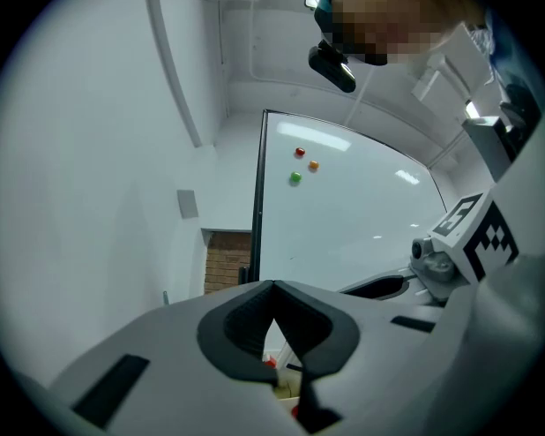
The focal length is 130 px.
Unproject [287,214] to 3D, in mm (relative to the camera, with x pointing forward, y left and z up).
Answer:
(294, -32, 9)

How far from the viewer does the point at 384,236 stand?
1.020ft

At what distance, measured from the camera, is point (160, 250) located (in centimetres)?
65.6

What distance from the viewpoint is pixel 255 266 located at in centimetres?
24.3

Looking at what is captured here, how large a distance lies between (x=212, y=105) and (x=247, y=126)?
1.517 feet

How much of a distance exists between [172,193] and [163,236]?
11.28 inches

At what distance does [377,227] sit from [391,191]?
0.625 ft

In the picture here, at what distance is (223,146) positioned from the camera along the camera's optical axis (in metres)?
1.233

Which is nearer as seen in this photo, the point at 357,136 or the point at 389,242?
the point at 389,242

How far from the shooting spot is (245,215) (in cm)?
100.2

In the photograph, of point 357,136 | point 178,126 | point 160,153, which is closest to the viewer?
point 357,136

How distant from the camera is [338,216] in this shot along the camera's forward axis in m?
0.310

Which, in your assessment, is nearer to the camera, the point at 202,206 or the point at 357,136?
the point at 357,136

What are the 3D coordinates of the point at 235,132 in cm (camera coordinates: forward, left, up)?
(132.5, 42.3, 96.4)

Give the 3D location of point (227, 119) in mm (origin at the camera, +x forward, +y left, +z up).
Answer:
(1416, 564, 1250)

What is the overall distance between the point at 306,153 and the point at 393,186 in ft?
1.203

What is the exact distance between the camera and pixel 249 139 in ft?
4.253

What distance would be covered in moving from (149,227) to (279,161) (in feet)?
2.457

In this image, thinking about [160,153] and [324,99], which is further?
[324,99]

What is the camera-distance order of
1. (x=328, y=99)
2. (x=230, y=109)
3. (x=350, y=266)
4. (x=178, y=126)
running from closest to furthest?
(x=350, y=266), (x=178, y=126), (x=328, y=99), (x=230, y=109)

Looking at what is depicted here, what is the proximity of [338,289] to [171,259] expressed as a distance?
0.966 m

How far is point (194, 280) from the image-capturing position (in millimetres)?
800

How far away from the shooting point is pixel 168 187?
2.369 feet
